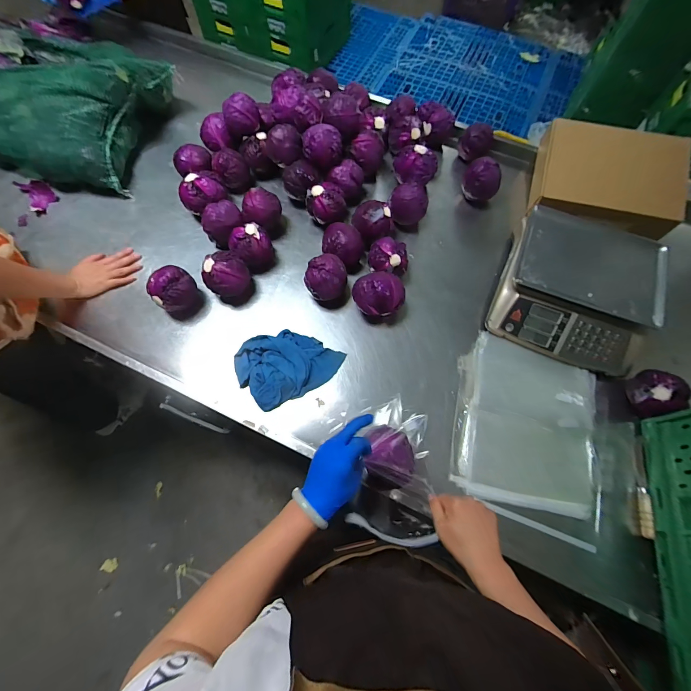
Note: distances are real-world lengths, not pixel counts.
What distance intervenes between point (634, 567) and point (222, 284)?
95.5 centimetres

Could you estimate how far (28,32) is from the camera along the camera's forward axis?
3.249ft

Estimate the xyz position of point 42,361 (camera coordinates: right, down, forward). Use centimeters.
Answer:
(-99.3, 5.2, 106.4)

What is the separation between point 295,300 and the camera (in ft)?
2.637

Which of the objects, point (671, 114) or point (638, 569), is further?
point (671, 114)

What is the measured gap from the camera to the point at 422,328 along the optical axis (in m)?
0.768

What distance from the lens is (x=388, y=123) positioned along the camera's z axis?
2.794 feet

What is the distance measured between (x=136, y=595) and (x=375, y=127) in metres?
1.739

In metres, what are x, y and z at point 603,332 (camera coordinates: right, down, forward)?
(0.475, -0.024, 0.598)

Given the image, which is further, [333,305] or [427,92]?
[427,92]

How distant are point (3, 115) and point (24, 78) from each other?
0.112 m

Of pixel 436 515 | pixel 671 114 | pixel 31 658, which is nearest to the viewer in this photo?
pixel 436 515

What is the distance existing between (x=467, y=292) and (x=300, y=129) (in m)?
0.565

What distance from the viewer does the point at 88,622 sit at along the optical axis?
3.890 ft

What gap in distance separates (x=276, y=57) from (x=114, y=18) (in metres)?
0.746

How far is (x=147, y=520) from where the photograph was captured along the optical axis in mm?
1254

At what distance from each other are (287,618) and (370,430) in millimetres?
376

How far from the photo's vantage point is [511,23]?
1.421 m

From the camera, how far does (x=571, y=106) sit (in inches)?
42.14

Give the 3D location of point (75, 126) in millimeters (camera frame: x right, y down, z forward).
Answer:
(-691, -560, 829)

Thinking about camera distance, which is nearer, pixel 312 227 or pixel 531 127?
pixel 312 227

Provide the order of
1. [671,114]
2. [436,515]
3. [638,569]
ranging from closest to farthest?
[436,515] → [638,569] → [671,114]

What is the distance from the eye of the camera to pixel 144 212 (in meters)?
0.876
